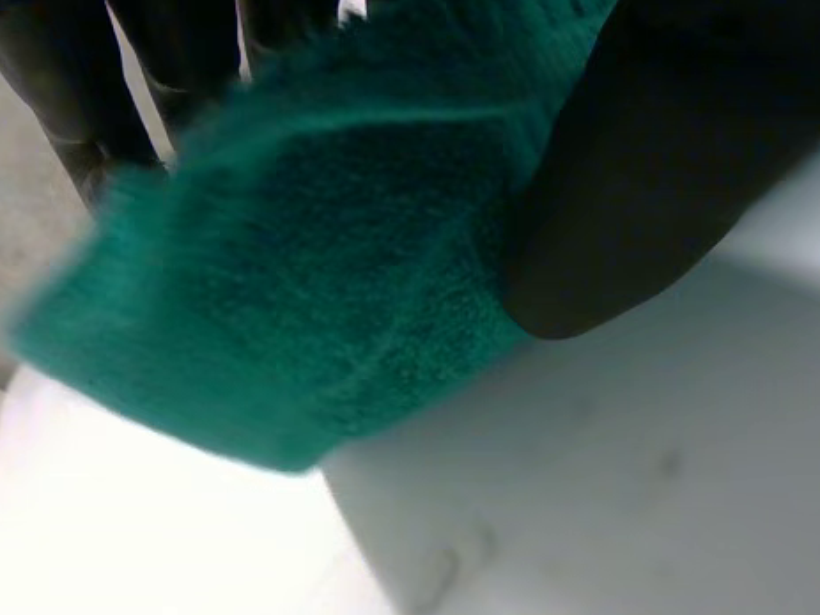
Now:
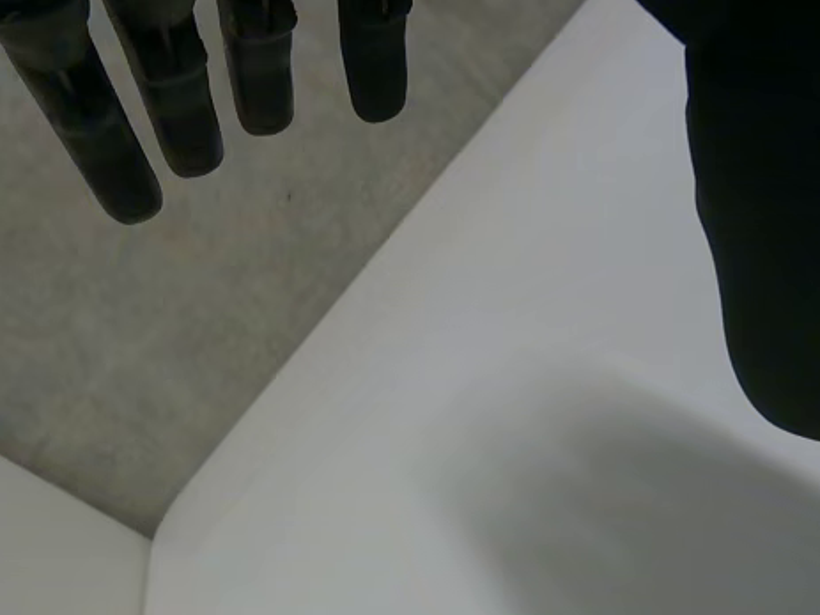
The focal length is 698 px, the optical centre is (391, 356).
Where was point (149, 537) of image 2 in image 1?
[1, 389]
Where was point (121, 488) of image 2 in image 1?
out of view
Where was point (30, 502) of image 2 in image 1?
out of view
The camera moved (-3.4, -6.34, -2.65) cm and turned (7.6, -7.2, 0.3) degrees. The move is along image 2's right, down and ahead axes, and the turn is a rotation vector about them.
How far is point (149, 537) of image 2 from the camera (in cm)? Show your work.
In image 1: (1, 389)
Lens distortion: small
Corrected for the turn = (1, 389) rotated by (-7.6, 7.2, -0.3) degrees = (105, 480)
Disparity in y = 480 − 537 = -57 px
Pixels from centre = 480 − 356 = 124 px
Depth = (focal length × move down − pixels from centre × move ahead) / disparity = (698 × (-6.34) − 124 × (-2.65)) / (-57) = (-4425.32 − (-328.6)) / (-57) = -4096.72 / (-57) = 71.9 cm
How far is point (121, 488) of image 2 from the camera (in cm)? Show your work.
In image 1: out of view, so can't triangulate
Depth by eye ≈ 69.5 cm
